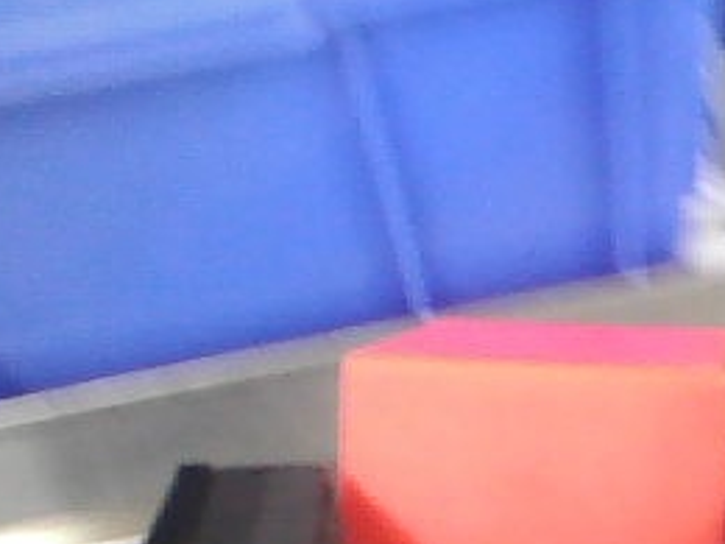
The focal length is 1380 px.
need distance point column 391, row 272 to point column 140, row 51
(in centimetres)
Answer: Around 12.2 cm, point to point.
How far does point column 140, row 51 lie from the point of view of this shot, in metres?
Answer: Roughly 0.324 m.
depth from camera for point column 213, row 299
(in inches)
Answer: It's roughly 16.5 in from the lens.
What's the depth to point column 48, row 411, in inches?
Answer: Somewhere near 16.9 in.
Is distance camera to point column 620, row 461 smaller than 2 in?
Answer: No
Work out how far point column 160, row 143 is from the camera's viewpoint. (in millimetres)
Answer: Estimated at 362 mm.
